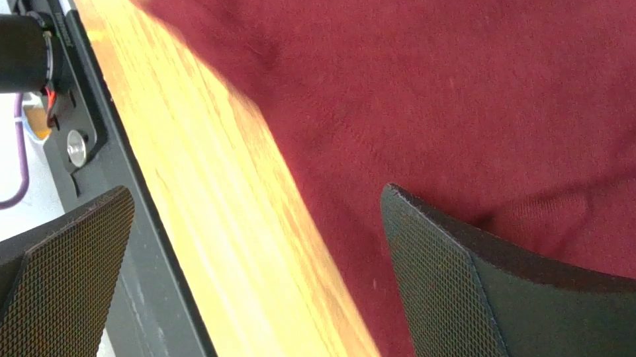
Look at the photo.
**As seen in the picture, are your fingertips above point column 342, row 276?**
yes

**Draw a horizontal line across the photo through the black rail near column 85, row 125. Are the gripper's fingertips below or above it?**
below

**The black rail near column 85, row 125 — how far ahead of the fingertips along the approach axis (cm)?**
about 14.2 cm

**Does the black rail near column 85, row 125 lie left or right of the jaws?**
left

